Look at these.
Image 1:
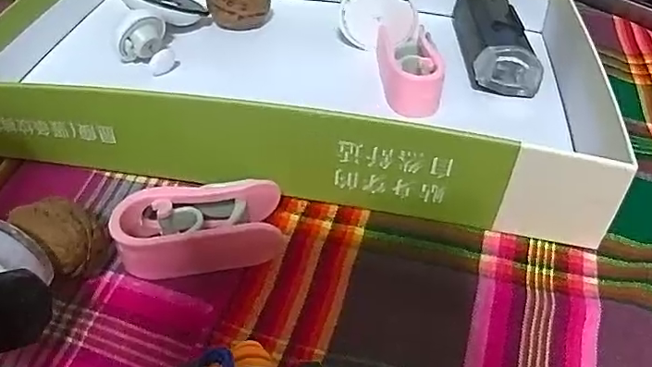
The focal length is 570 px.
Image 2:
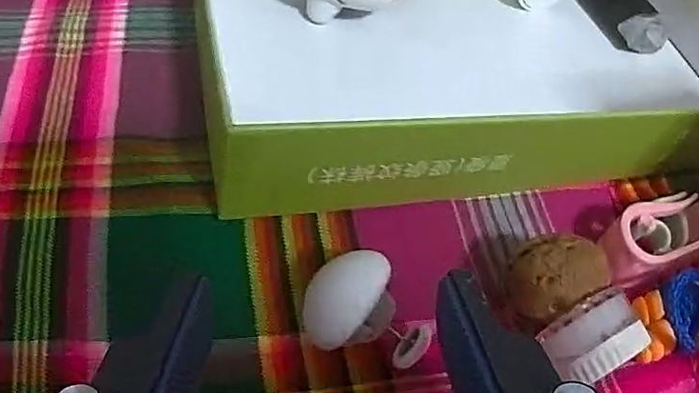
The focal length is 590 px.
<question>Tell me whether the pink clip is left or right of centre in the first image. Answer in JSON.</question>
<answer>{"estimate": "left"}</answer>
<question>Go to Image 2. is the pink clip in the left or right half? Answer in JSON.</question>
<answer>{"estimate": "right"}</answer>
